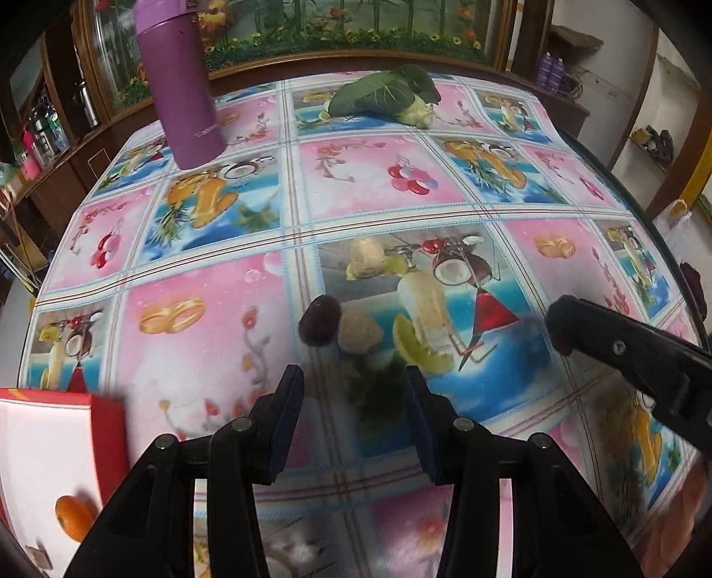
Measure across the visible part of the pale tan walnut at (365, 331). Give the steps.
Physical span ≈ 2.4 cm
Endpoints: (338, 327), (383, 334)
Span in pixels = √((383 − 338)² + (334 − 327)²) = 46 px
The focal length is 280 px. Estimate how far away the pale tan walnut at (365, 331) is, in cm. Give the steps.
Distance = focal length × physical span ÷ span in pixels = 280 × 2.4 ÷ 46 = 14.6 cm
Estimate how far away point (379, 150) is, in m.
0.239
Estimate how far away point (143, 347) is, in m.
0.134
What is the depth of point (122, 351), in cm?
13.2
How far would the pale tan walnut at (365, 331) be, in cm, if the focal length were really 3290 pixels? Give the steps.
Distance = focal length × physical span ÷ span in pixels = 3290 × 2.4 ÷ 46 = 171.7 cm
